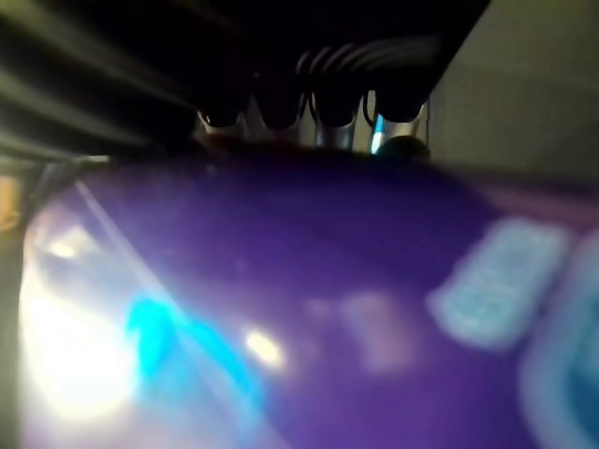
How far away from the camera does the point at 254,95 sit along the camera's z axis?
2.82 inches

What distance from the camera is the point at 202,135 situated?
83 mm

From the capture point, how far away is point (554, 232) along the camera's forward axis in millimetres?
72

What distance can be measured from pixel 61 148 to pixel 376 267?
8.0cm

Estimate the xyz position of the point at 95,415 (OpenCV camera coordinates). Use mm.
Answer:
(-46, 42, 65)

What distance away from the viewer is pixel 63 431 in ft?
0.226

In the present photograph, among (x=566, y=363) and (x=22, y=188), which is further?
(x=22, y=188)

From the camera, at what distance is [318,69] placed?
0.068m

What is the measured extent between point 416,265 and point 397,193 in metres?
0.020

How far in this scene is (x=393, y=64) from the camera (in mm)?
70

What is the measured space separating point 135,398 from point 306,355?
0.040m

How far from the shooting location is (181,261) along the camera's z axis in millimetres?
69

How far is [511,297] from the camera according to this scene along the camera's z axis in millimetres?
64

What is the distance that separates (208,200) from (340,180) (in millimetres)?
36

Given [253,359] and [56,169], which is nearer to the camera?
[253,359]

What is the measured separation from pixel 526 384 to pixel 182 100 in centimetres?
9.3

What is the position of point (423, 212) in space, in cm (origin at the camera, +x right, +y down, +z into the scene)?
(3.4, -0.6, 7.3)

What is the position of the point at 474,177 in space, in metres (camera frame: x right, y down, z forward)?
(0.052, -0.017, 0.081)

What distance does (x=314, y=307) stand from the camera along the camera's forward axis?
6.3cm

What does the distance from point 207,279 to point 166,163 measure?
0.125ft
